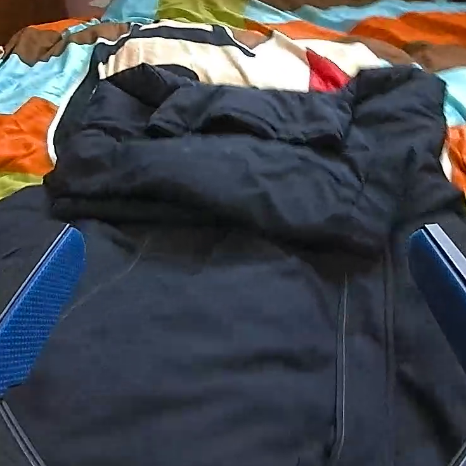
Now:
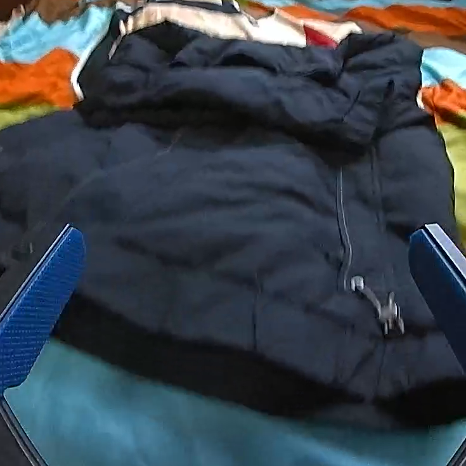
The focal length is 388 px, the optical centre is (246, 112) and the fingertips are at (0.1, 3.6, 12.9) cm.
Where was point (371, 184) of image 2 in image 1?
[383, 309]
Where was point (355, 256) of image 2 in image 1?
[350, 436]
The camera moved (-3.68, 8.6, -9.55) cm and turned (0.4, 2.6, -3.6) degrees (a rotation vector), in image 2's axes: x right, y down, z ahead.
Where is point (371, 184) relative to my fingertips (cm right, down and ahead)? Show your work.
Match in image 1: (383, 309)
Lens distortion: too large to triangulate
Depth by eye ≈ 34.8 cm
Right of the camera ≈ 11.8 cm
Down from the camera ≈ 6.8 cm
From the fingertips = (right, down, depth) - fingertips = (11.8, 6.8, 34.8) - (0.1, 3.6, 12.9) = (11.7, 3.2, 21.9) cm
If I closed now, would that point be between the fingertips? no
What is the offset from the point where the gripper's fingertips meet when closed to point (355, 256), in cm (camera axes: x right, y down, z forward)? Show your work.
Match in image 1: (350, 436)
Lens distortion: too large to triangulate
Depth by eye ≈ 25.0 cm
Right of the camera ≈ 7.7 cm
Down from the camera ≈ 10.0 cm
From the fingertips = (right, down, depth) - fingertips = (7.7, 10.0, 25.0) - (0.1, 3.6, 12.9) = (7.6, 6.4, 12.1) cm
If I closed now, would that point be between the fingertips? no
